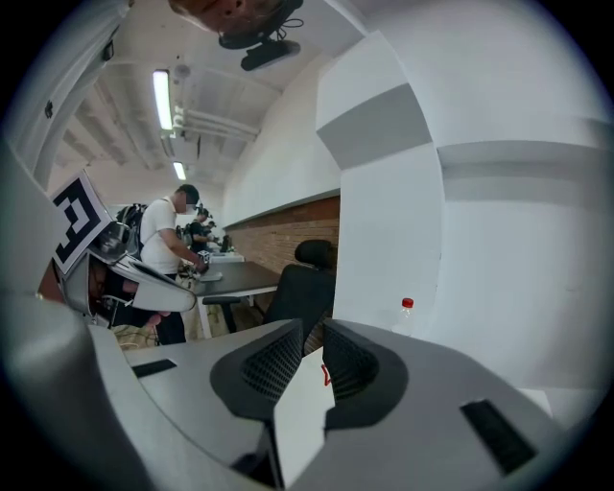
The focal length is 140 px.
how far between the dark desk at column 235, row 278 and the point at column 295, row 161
109.3 cm
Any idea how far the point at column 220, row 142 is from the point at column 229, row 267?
245.5 cm
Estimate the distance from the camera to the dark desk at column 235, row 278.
119.3 cm
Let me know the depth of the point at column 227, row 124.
152.1 cm
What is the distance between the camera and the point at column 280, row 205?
116.0 cm
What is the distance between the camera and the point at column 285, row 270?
104.3 cm
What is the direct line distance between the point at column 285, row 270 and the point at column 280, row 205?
53.0 cm
